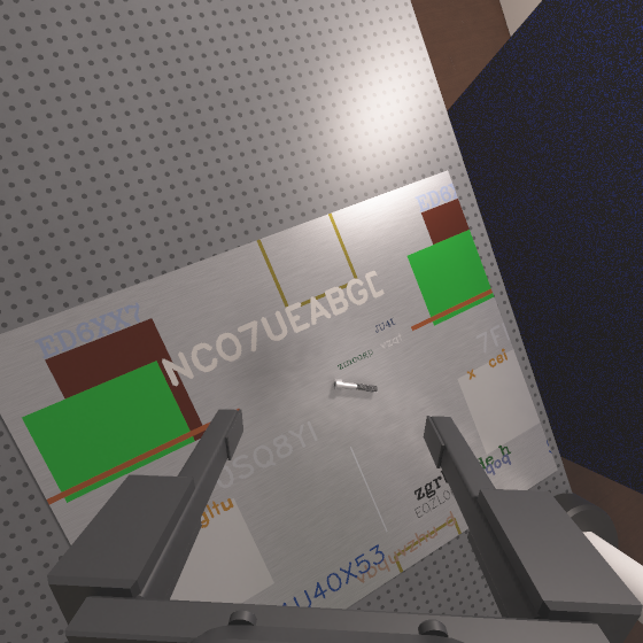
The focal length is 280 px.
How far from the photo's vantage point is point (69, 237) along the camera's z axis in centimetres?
21.1

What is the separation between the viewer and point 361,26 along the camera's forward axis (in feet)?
0.838

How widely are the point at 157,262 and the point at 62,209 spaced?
76 mm

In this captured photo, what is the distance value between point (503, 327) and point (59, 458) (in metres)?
0.402

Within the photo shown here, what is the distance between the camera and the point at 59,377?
208mm

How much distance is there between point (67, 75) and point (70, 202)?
0.097m

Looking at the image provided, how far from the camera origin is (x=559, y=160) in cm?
47.6

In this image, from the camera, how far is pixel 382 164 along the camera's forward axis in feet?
0.852

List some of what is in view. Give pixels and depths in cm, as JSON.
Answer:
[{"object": "bolt", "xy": [354, 386], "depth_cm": 24.4}]

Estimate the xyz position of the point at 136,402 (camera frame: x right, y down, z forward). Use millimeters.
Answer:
(-146, 64, 218)

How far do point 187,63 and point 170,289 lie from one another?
0.611ft

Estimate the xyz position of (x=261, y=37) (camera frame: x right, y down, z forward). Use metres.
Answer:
(-0.052, -0.244, 0.238)

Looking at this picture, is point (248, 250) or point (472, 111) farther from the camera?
point (472, 111)

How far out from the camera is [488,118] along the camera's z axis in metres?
0.563

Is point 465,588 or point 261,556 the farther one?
point 465,588

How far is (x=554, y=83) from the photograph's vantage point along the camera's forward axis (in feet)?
1.461

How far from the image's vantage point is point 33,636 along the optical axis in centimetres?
20.7

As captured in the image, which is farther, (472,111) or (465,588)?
(472,111)
